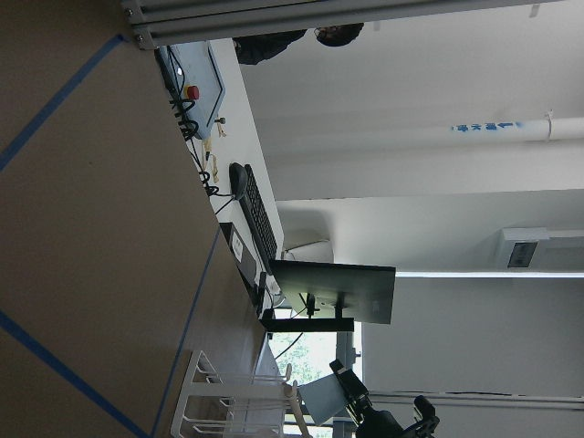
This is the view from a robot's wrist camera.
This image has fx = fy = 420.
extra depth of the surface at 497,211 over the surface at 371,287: 1.27 meters
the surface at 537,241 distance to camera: 2.40 meters
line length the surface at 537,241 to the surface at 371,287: 1.75 meters
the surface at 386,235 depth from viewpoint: 2.64 meters
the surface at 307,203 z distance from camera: 2.50 meters
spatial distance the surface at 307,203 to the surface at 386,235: 0.55 meters
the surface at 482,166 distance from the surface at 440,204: 0.33 meters
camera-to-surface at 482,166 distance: 2.41 meters
